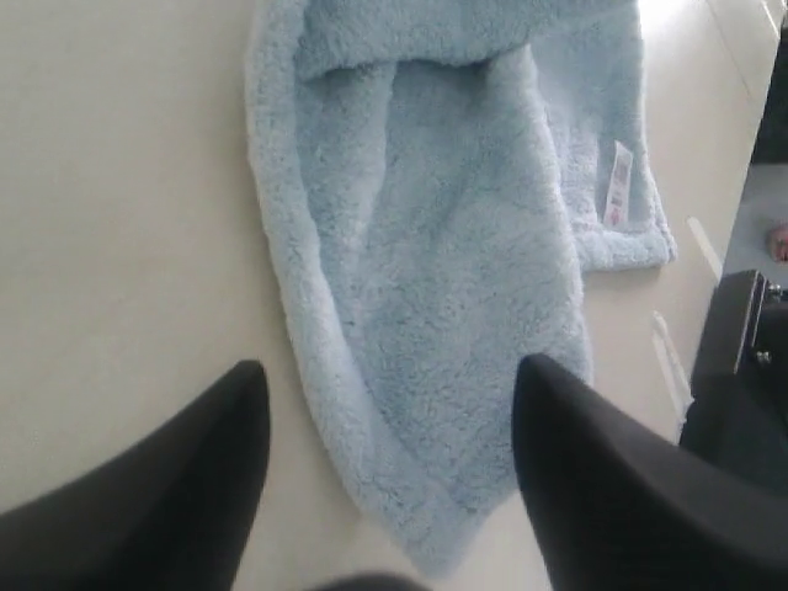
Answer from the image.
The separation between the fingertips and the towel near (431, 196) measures 0.121 m.
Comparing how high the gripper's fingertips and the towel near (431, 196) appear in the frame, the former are lower.
